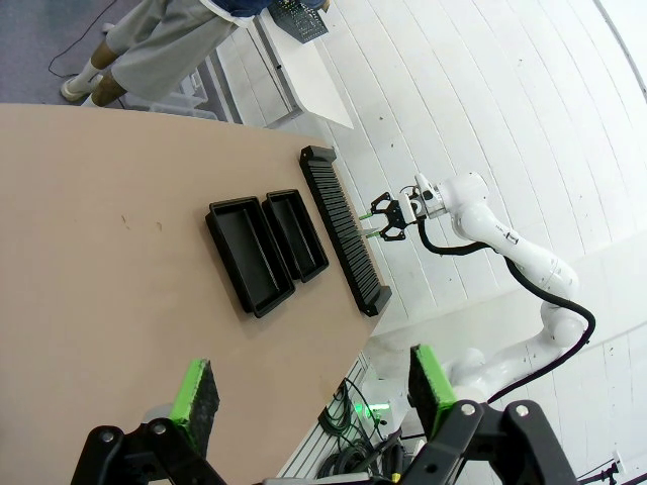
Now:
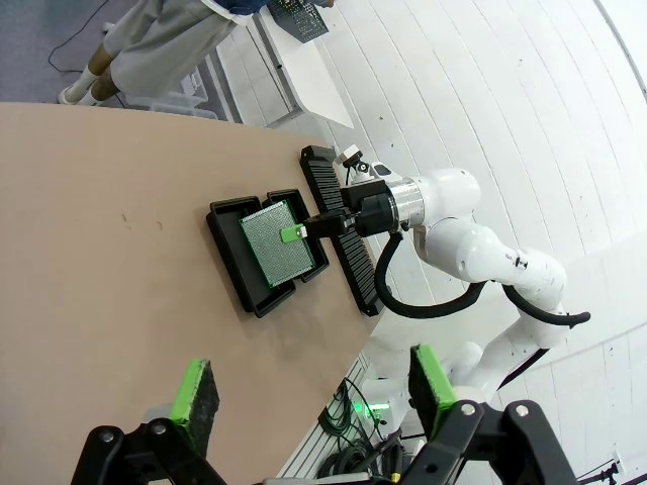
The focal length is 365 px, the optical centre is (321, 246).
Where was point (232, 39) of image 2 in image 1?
[232, 40]
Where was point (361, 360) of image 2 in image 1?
[361, 360]
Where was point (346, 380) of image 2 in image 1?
[346, 380]
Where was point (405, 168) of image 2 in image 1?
[405, 168]
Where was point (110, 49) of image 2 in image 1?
[113, 46]
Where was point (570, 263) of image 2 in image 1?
[570, 263]
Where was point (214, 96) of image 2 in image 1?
[214, 97]
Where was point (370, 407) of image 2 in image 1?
[370, 407]
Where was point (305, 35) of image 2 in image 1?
[305, 36]
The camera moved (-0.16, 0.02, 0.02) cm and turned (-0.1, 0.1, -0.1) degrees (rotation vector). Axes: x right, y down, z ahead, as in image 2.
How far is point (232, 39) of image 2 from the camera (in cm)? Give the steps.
Same point in image 1: (232, 40)
Lens distortion: too large to triangulate
Depth ≈ 241.6 cm
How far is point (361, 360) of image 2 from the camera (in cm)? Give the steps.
Same point in image 1: (361, 360)
Lens distortion: small
Without the rotation = (361, 360) rotated by (0.1, -0.1, 0.1) degrees = (360, 359)
Disparity in x = 360 − 361 = -1 px, too small to triangulate
Depth ≈ 116.7 cm
